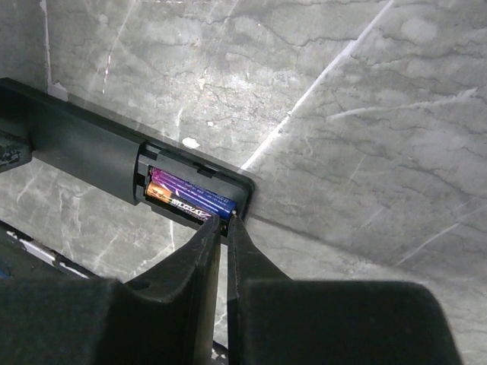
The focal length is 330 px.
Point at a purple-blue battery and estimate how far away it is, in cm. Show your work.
Location: (215, 203)
Opposite edges: (151, 175), (233, 211)
Size in the image = sqrt((233 - 151)^2 + (211 - 175)^2) = 90 px
Real size: about 4.5 cm
Depth = focal length * real size / size in the image = 330 * 4.5 / 90 = 16.5 cm
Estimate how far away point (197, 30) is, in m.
0.13
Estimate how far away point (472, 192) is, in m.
0.12
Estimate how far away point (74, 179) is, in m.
0.20
